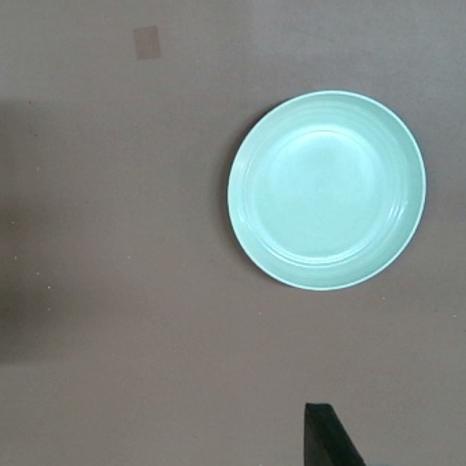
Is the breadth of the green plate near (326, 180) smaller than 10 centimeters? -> No
